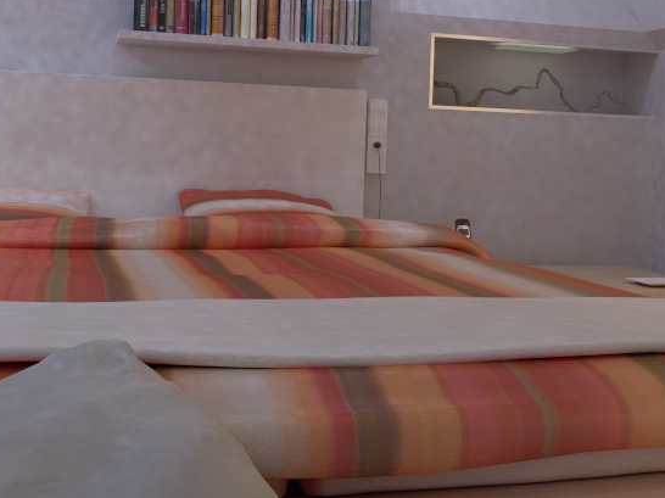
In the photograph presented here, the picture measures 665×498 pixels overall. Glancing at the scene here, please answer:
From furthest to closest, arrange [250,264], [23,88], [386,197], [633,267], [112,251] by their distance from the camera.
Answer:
[633,267] > [386,197] > [23,88] > [112,251] > [250,264]

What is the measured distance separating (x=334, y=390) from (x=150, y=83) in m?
2.81

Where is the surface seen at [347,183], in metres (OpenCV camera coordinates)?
(0.06, -0.25, 4.08)

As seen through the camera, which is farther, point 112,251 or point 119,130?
point 119,130

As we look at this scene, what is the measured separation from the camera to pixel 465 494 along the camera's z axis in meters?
1.25

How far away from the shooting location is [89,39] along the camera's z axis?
12.8 ft

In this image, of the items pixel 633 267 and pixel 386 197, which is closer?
pixel 386 197

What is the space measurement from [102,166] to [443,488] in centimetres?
281

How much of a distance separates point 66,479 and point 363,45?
3.17 meters

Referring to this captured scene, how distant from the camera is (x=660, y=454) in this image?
131cm

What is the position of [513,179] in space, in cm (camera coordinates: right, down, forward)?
(74, -28, 435)

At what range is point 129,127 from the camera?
3871 millimetres

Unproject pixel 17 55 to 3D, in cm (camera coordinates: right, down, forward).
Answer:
(-109, -68, 386)

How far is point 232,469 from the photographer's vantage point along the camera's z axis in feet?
3.19

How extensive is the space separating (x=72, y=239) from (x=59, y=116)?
1089 millimetres

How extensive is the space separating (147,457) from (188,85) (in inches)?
121

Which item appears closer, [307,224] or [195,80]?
[307,224]

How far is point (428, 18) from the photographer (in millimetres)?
4199

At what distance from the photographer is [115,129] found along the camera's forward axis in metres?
3.86

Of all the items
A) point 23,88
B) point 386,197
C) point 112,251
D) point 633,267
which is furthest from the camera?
point 633,267

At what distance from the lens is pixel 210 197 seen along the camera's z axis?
12.7ft

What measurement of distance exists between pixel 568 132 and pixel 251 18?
141cm

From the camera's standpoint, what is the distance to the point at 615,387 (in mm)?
1296
